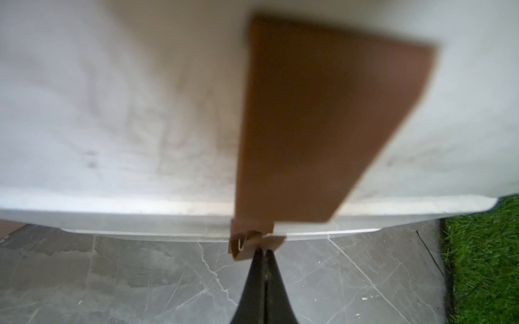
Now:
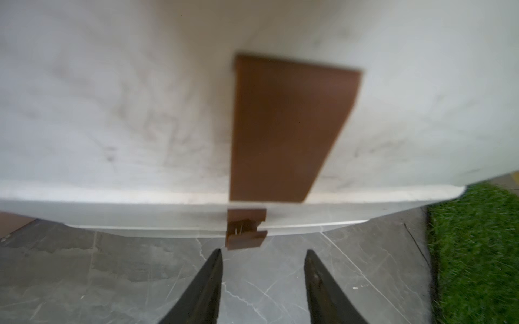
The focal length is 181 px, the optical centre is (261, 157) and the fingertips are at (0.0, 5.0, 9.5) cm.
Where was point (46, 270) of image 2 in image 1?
[44, 273]
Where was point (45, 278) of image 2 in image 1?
[43, 281]
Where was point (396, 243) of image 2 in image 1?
[408, 252]
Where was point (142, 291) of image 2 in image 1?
[142, 297]
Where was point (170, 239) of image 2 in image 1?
[171, 242]
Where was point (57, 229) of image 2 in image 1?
[56, 231]
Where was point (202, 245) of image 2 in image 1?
[204, 250]
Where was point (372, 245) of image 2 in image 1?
[382, 253]
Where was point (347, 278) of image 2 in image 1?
[356, 288]
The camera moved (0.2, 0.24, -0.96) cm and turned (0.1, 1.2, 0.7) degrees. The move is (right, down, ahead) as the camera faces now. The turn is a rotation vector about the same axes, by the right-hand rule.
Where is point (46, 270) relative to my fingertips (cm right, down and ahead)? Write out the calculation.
In image 1: (44, 273)
Lens distortion: small
Without the rotation = (44, 273) rotated by (-0.1, -1.2, -0.7) degrees = (36, 279)
Disparity in x = 36 - 46 = -10 px
Pixels from centre = 36 - 261 = -225 px
Depth = (focal length · move right - pixels from centre · move ahead) / disparity = (181 · 0.2 - (-225) · (-0.96)) / (-10) = (36.2 - 216) / (-10) = -179.8 / (-10) = 18.0 cm
Right of the camera ≈ -21.3 cm
Down from the camera ≈ 10.6 cm
Offset = (right, down, depth) - fingertips = (-21.3, 10.6, 18.0) - (0.0, 5.0, 9.5) = (-21.3, 5.6, 8.5) cm
If I closed now, would that point be between the fingertips? no
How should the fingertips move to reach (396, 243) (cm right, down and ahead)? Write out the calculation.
In image 1: (408, 252)
Lens distortion: small
Without the rotation = (408, 252) rotated by (-0.1, -1.2, -0.7) degrees = (403, 249)
Disparity in x = 403 - 396 = 7 px, too small to triangulate
Estimated depth ≈ 24.8 cm
Right of the camera ≈ 18.5 cm
Down from the camera ≈ 11.1 cm
Offset = (right, down, depth) - fingertips = (18.5, 11.1, 24.8) - (0.0, 5.0, 9.5) = (18.5, 6.1, 15.3) cm
If I closed now, would that point be between the fingertips? no
